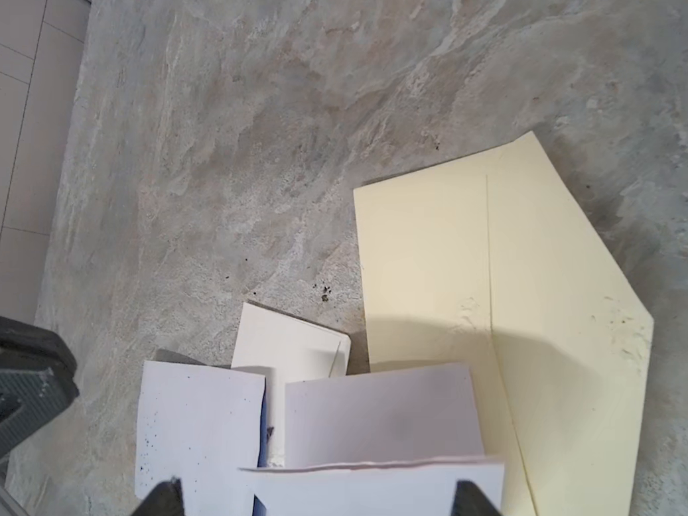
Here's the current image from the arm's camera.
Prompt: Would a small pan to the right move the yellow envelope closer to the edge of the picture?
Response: No

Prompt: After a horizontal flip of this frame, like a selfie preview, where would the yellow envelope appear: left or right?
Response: Left

